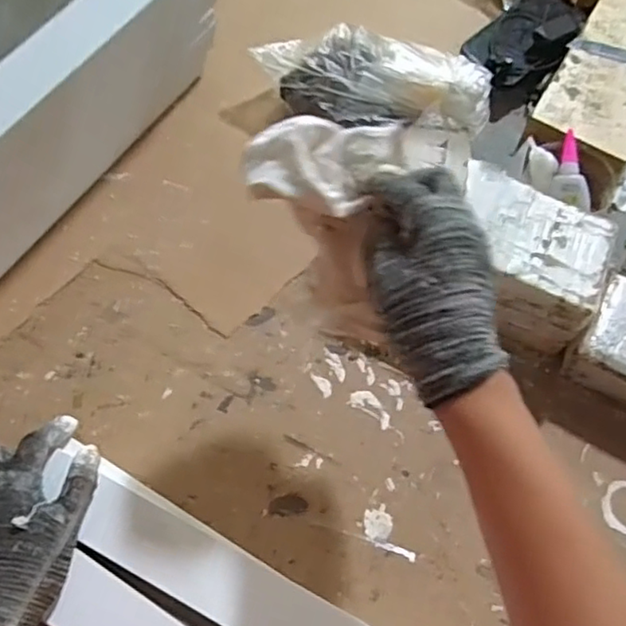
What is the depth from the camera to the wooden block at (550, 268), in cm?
60.1
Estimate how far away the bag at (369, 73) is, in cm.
67.7
